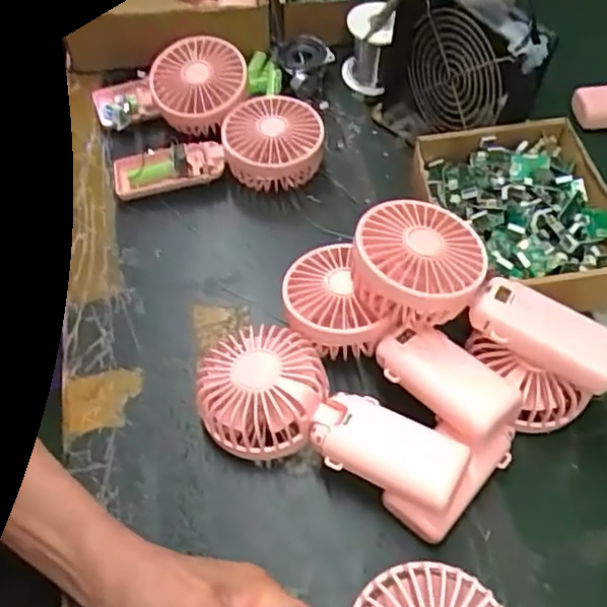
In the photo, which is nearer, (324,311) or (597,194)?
(324,311)

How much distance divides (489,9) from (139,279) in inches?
13.80

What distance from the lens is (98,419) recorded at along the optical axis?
1.480ft

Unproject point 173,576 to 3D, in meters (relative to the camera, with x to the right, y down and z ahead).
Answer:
(-0.067, 0.140, 0.332)

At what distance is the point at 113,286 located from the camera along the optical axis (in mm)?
512

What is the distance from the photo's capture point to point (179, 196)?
1.865 feet

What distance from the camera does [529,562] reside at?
0.401 meters

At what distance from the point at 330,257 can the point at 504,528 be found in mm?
220

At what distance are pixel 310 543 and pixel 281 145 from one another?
0.322 metres

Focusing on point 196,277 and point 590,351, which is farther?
point 196,277

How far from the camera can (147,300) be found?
1.663ft

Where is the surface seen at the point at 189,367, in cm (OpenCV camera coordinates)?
(-8.3, 4.7, 46.9)

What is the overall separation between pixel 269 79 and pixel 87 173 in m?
0.191

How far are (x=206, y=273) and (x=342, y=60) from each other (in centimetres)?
29.1

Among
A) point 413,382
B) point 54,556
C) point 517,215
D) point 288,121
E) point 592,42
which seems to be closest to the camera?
point 54,556

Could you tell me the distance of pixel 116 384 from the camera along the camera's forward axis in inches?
18.36

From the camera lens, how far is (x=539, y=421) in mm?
437

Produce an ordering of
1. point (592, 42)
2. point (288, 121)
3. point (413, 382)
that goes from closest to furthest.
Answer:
point (413, 382), point (288, 121), point (592, 42)

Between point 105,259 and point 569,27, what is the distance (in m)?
0.621

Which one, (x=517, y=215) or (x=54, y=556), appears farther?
(x=517, y=215)

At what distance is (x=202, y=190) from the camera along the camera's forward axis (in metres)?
0.570

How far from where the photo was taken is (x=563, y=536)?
0.409 meters

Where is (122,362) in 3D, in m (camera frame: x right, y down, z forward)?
(-0.134, 0.044, 0.481)
